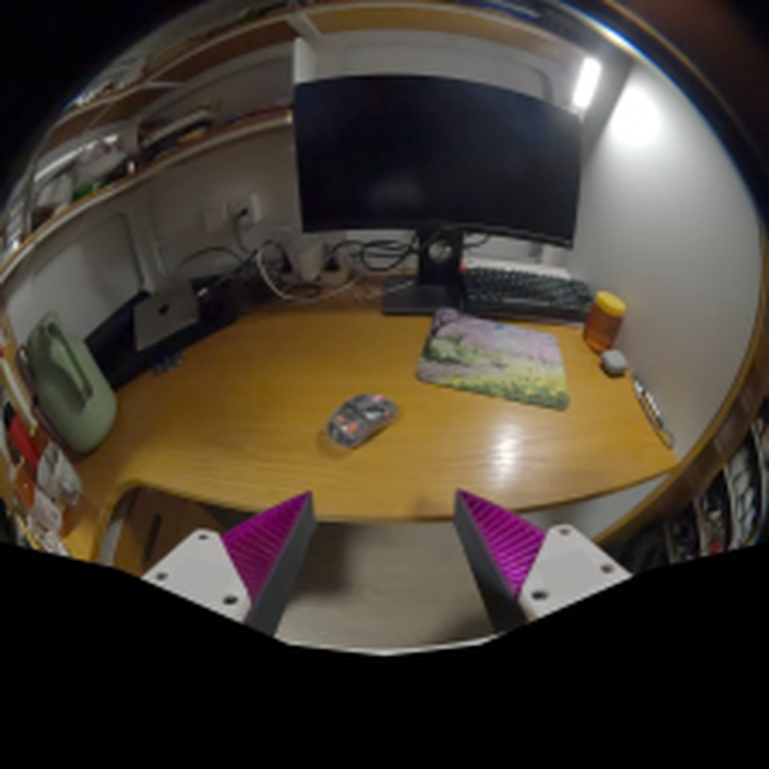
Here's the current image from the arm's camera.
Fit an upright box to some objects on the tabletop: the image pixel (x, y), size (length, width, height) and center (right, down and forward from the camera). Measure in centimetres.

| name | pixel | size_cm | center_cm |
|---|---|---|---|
| computer mouse | [362, 417] | [9.5, 5.3, 3.3] | [-2.7, 4.9, 40.0] |

